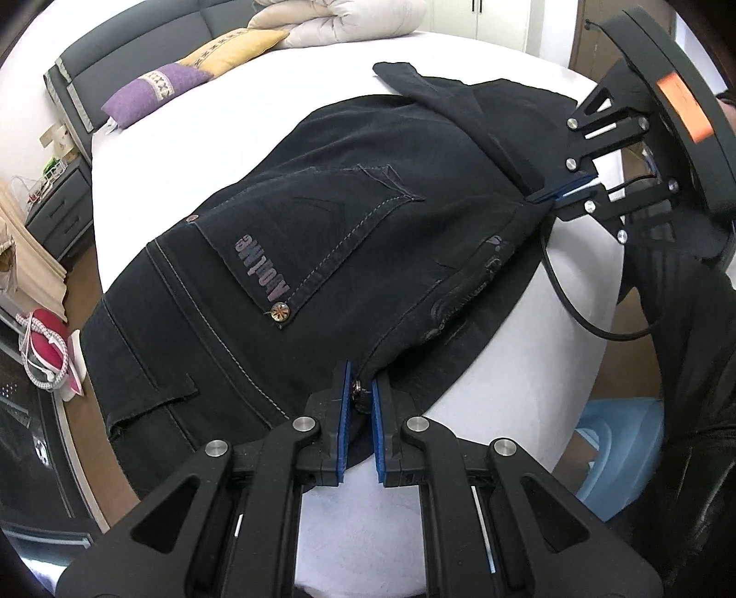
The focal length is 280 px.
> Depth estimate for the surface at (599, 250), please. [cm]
19.5 centimeters from the camera.
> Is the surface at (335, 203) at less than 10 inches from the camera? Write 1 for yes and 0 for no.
1
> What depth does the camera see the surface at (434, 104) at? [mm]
Depth: 274 millimeters.
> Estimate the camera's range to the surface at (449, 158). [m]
It's 0.223 meters away.
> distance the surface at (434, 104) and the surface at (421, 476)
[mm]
360 millimeters or so.
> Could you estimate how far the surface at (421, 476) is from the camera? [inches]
2.6 inches or so.
